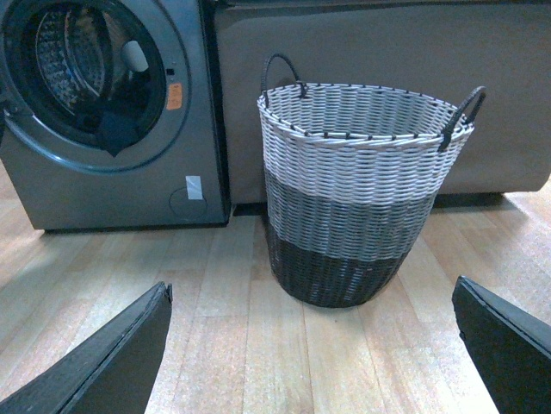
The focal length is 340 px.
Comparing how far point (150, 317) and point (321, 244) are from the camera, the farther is point (321, 244).
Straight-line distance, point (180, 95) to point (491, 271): 89.6 cm.
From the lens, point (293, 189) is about 64.7 cm away.
